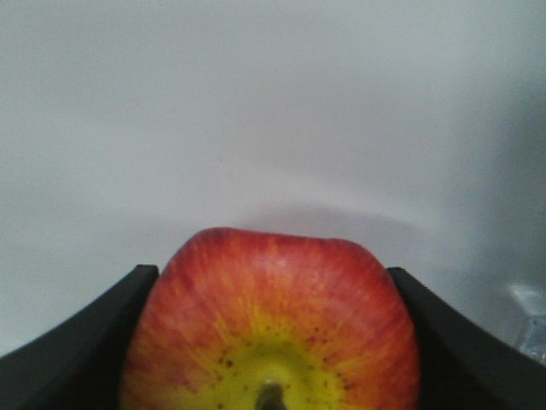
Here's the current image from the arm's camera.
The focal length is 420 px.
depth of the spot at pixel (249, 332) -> Roughly 8.8 cm.
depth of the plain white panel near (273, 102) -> Roughly 13.7 cm.
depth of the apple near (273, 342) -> Roughly 8.8 cm.
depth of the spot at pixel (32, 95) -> Roughly 14.2 cm.
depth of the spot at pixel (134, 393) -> Roughly 8.1 cm.
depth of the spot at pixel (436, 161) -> Roughly 14.0 cm.
